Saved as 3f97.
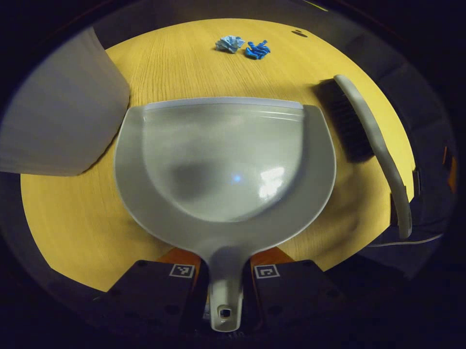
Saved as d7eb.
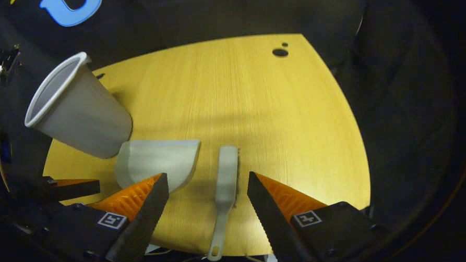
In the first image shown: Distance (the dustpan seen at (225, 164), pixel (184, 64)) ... 8 inches
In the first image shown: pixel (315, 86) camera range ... 8 inches
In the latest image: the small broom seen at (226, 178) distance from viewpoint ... 11 inches
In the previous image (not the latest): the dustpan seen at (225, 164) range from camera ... 6 inches
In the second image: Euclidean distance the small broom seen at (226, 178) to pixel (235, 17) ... 23 inches
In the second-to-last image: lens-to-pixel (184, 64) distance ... 7 inches
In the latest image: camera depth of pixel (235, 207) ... 12 inches
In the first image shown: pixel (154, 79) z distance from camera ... 7 inches
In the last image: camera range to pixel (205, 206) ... 12 inches
